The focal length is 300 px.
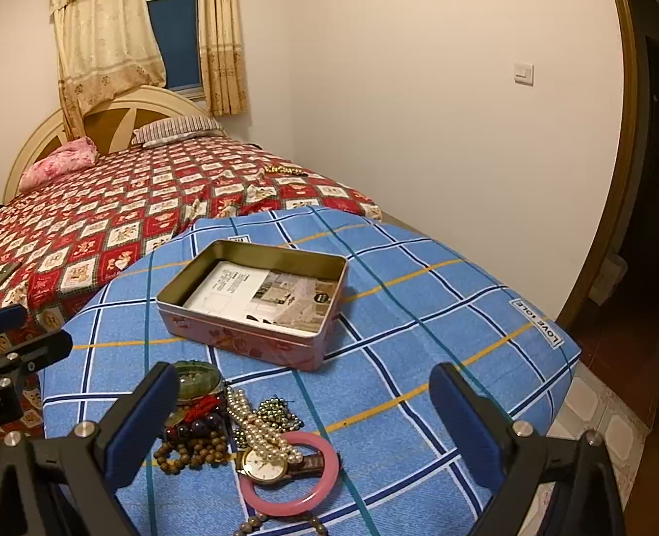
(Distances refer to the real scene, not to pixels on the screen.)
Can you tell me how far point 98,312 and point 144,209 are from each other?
0.401 m

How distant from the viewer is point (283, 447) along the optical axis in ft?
0.645

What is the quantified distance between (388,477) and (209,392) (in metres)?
0.167

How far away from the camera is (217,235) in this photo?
0.486 metres

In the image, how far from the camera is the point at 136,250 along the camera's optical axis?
495 mm

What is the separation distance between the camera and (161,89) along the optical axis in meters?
1.704

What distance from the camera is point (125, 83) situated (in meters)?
1.492

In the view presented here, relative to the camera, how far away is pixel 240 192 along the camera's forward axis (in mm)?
687

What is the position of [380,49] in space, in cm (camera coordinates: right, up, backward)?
(31.7, 123.1, -135.7)

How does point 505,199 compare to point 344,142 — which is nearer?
point 505,199

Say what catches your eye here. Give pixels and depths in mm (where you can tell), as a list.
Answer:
- open pink tin (257, 308): 362 mm
- rigid pink bangle (291, 475)
- bench (409, 288): 391 mm

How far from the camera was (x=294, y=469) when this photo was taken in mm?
187

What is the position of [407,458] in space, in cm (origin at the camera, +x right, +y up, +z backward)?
(6.6, -15.0, -20.0)

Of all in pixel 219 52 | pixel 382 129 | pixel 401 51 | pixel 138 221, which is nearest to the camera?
pixel 138 221

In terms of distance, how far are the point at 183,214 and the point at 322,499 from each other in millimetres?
591

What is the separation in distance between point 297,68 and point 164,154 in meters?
1.372

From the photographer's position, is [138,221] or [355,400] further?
[138,221]

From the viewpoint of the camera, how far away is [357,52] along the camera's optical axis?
1.501 meters
